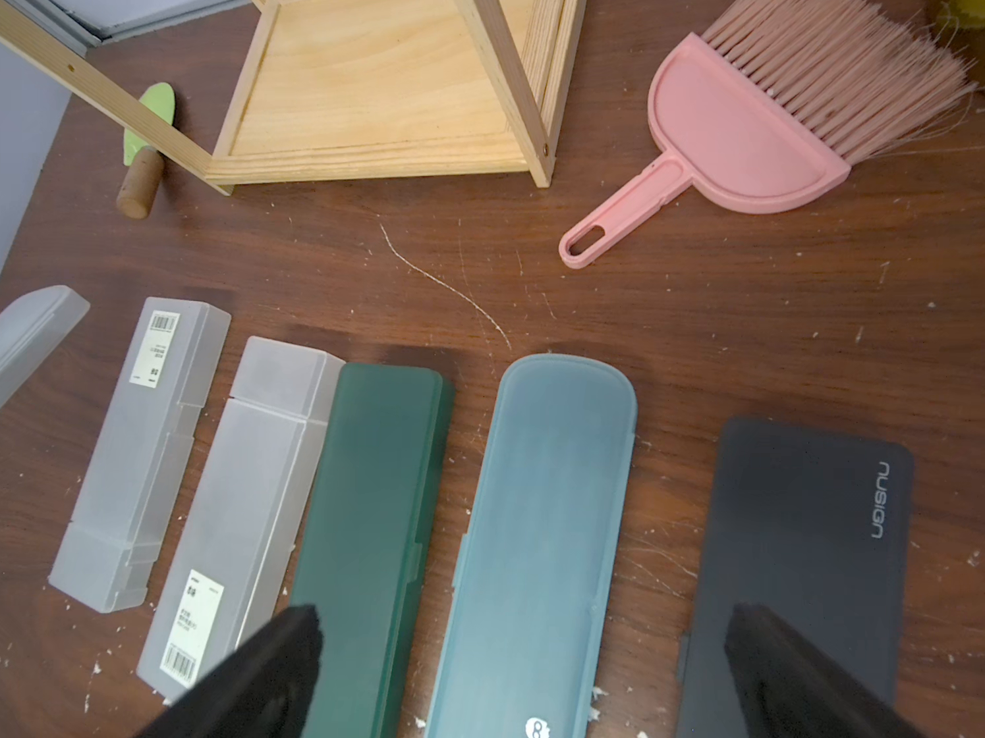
Input: Which way should I jog the tool to line it up with the teal blue plastic case at x=540, y=542, left or right?
Output: right
Input: Fingertips to the pink hand brush at x=808, y=84, what's the distance in inches?
Output: 11.6
Input: how far do I still have to push forward to be even with the teal blue plastic case at x=540, y=542
In inches, please.
Output: 4.1
Input: Compute the lateral displacement of the black case at x=804, y=550 from the center of the fingertips. In inches, please.
Output: right: 4.7
